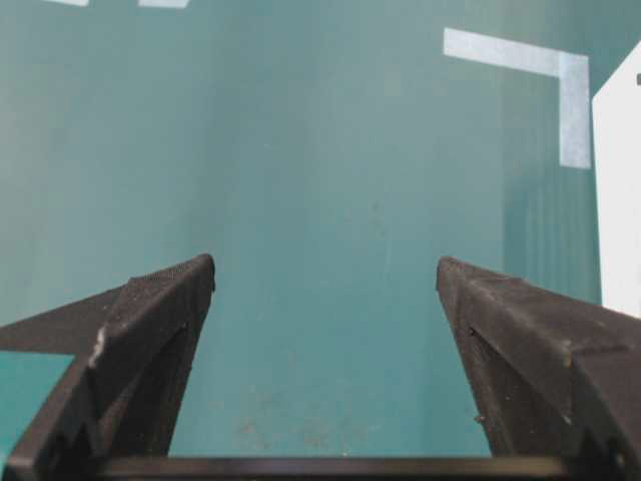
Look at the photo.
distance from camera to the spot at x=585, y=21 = 38.9 centimetres
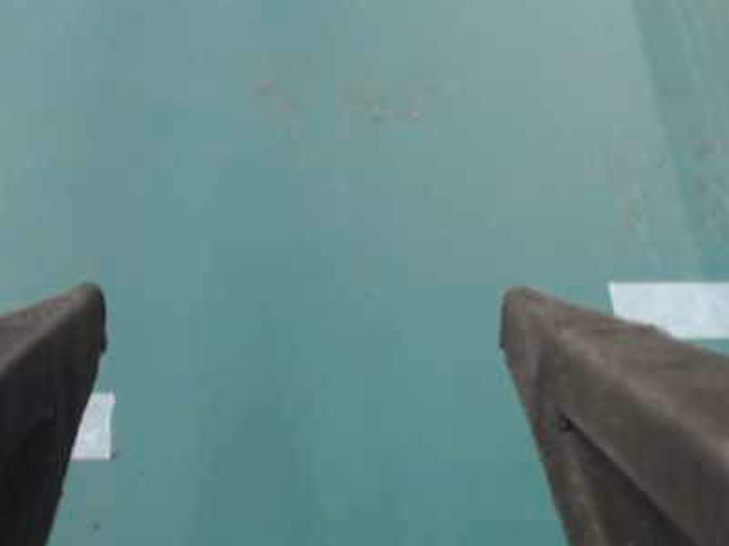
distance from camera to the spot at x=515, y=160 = 35.3 centimetres
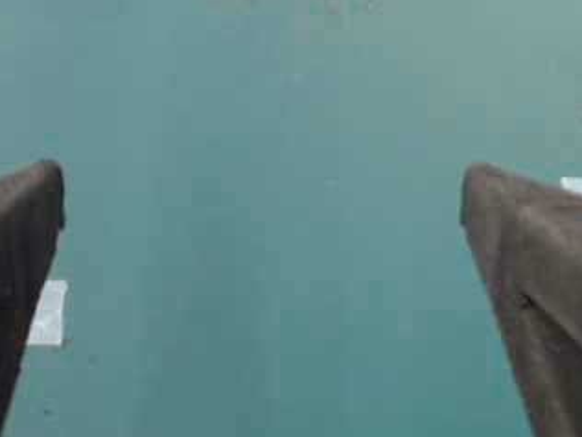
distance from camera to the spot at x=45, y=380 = 27.9 centimetres
